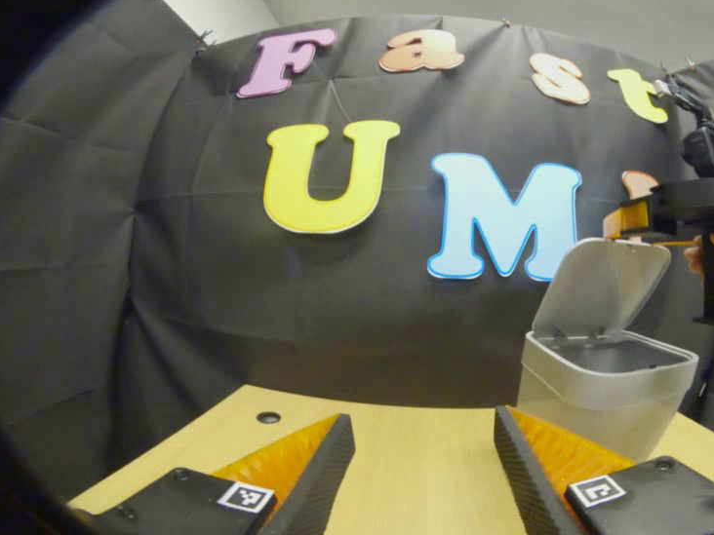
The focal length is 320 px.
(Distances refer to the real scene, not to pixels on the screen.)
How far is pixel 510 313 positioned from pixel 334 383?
49.2 centimetres

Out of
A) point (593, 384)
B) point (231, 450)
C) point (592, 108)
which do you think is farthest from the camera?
point (592, 108)

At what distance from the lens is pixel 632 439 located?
21.5cm

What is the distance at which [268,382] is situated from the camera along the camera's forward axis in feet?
2.631

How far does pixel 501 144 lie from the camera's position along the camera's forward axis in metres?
0.681

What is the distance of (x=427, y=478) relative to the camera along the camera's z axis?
42.4 centimetres

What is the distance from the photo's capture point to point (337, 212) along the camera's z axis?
2.475 ft

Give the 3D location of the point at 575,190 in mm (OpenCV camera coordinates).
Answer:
(545, -235, 629)

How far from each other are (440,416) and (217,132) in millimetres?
1136

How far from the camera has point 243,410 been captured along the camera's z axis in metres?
0.674

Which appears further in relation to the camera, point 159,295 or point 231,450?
point 159,295

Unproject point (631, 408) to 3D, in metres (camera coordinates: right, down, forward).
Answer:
(0.306, 0.188, 0.217)

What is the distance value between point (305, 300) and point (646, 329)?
3.129 ft

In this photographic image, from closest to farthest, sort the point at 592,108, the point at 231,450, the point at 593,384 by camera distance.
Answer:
the point at 593,384 → the point at 231,450 → the point at 592,108

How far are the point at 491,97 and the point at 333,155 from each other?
476 mm

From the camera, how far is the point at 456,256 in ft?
2.244

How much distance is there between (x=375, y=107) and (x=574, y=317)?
2.497ft

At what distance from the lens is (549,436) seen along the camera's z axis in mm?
92

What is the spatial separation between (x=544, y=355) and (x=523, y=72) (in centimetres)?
91.2

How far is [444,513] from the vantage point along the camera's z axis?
1.055 feet

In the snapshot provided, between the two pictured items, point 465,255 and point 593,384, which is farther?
point 465,255

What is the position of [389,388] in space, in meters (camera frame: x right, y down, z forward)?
(0.074, 0.349, 0.736)

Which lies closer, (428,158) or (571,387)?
(571,387)
